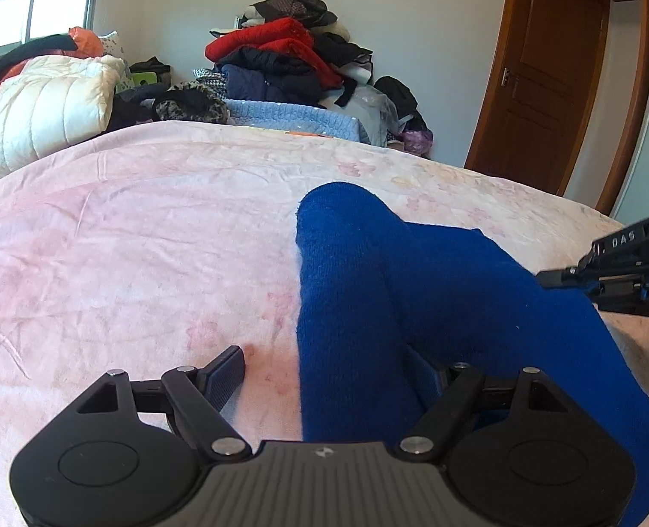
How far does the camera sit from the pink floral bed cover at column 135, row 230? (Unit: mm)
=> 235 mm
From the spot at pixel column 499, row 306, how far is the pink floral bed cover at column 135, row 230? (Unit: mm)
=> 277 mm
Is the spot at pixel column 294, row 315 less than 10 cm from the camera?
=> no
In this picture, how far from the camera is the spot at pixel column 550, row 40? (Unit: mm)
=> 1346 mm
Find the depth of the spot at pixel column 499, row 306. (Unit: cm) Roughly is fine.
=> 17 cm
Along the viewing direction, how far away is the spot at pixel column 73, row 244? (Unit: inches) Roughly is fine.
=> 8 in
